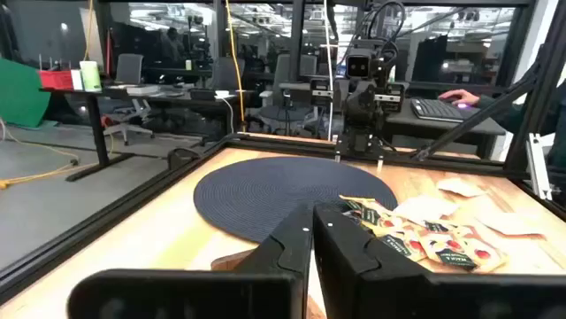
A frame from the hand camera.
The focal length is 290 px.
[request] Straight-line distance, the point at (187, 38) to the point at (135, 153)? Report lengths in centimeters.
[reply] 158.7
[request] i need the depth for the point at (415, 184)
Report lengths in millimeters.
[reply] 612
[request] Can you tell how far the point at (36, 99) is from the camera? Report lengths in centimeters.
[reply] 365.3
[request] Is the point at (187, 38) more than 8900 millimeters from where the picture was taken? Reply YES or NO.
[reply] NO
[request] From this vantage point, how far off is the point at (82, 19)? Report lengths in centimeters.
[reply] 350.8
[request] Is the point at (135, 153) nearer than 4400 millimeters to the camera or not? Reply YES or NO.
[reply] YES
